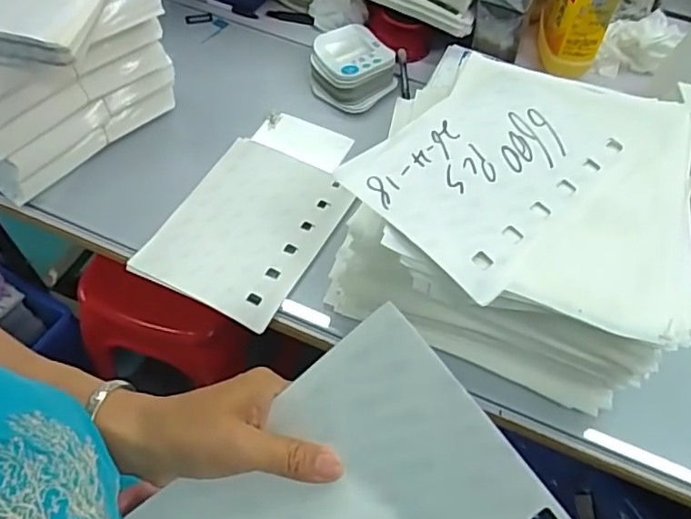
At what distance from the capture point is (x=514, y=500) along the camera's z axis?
1.046 feet

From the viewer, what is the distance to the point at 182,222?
66.4 cm

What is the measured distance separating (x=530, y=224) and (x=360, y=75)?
0.378 metres

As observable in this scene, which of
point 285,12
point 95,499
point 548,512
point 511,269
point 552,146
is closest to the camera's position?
point 95,499

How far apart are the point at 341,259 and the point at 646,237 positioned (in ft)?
0.885

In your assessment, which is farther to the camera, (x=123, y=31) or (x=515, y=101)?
(x=123, y=31)

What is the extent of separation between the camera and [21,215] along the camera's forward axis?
67.7 centimetres

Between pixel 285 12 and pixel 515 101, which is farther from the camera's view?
pixel 285 12

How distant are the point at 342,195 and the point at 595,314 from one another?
13.40 inches

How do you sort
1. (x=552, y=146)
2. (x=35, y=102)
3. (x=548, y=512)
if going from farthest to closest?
(x=35, y=102), (x=552, y=146), (x=548, y=512)

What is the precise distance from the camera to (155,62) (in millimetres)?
694

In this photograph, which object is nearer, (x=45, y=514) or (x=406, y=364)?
(x=45, y=514)

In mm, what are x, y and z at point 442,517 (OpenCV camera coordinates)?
(53, 142, 328)

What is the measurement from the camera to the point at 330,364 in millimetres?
342

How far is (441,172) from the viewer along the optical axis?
496 millimetres

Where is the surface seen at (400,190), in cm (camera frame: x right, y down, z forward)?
(4.6, -5.7, 48.5)

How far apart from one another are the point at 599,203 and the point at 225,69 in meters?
0.546

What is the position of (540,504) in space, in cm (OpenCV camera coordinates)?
(10.4, 13.1, 31.4)

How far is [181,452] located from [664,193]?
0.430m

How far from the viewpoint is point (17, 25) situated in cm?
52.1

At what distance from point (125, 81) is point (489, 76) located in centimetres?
41.4

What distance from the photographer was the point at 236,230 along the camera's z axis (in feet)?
2.185

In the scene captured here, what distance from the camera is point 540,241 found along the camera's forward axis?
0.462m
